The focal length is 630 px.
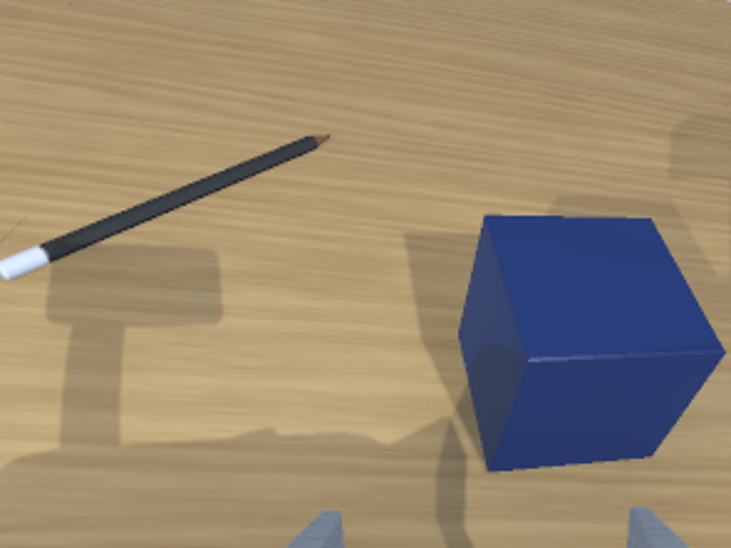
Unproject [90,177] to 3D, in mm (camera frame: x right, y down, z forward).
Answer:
(-107, -38, 290)

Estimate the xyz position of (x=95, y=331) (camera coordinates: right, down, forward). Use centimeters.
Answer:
(-8.6, 2.0, 23.1)

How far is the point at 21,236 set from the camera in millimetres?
262

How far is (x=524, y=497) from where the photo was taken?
18.6 cm

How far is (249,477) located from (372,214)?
130 millimetres

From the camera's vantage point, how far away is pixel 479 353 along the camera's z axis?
0.660ft

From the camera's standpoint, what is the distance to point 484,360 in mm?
195

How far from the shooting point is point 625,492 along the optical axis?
0.614 ft

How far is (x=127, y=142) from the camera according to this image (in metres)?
0.31

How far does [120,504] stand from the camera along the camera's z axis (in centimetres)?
18.6

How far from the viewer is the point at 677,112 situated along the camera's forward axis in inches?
14.62

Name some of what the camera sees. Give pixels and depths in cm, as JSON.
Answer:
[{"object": "block", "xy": [578, 340], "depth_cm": 15.7}, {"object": "pencil", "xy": [152, 209], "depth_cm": 26.9}]
